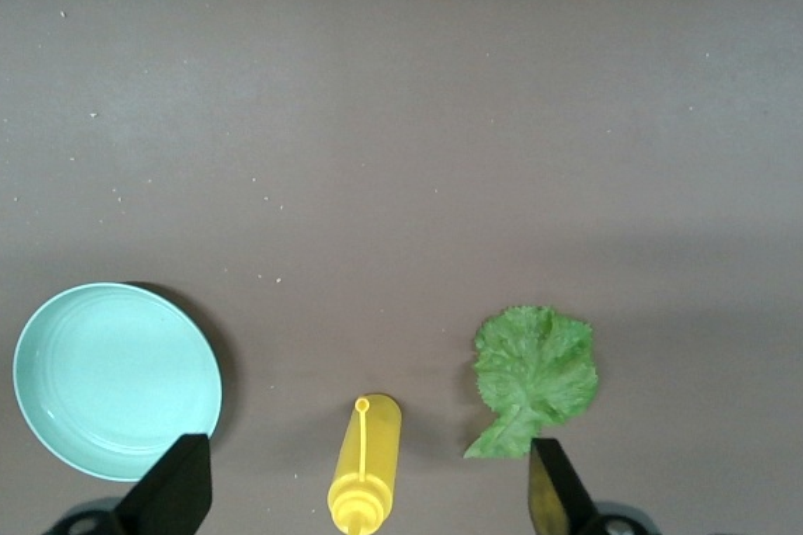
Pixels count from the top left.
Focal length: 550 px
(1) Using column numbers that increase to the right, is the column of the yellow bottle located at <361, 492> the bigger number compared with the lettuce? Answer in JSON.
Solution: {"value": "no"}
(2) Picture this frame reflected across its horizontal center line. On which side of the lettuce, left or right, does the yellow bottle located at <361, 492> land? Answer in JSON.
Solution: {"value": "left"}
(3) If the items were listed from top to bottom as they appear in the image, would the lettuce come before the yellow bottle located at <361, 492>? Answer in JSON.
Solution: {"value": "yes"}
